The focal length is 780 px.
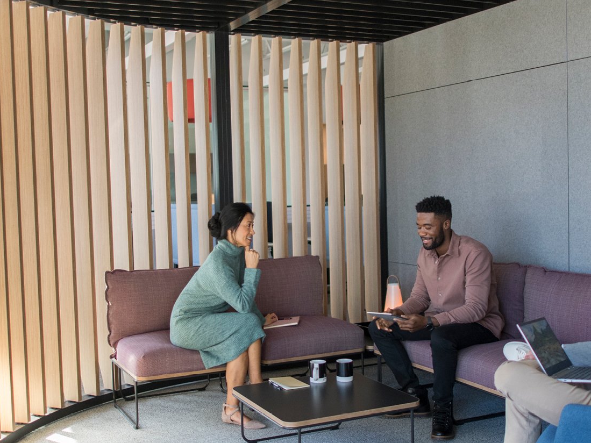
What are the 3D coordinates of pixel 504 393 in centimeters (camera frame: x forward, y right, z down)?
(332, 89, 73)

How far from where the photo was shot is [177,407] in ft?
17.1

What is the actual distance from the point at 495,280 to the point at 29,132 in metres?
3.04

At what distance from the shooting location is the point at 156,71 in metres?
5.59

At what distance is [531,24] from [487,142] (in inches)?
33.5

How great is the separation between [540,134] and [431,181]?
3.90 ft

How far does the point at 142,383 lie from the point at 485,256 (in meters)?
2.54

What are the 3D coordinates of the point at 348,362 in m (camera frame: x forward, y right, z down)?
(4.25, 0.29, 0.77)

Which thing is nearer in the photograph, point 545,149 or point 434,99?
point 545,149

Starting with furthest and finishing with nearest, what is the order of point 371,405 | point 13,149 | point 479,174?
1. point 479,174
2. point 13,149
3. point 371,405

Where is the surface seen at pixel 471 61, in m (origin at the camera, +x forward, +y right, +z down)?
(5.63, 1.27, -1.15)

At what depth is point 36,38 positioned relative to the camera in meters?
4.84

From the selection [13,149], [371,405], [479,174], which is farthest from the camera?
[479,174]

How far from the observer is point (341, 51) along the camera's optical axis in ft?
21.8

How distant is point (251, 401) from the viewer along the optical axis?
4013 mm

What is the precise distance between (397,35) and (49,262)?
3284 millimetres

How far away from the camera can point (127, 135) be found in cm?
547

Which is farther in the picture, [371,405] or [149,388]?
[149,388]

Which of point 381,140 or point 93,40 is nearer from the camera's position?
point 93,40

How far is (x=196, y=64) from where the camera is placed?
5774 millimetres

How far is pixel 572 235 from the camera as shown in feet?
16.0

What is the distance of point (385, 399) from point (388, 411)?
0.46 ft

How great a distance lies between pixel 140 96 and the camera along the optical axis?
5.45 m
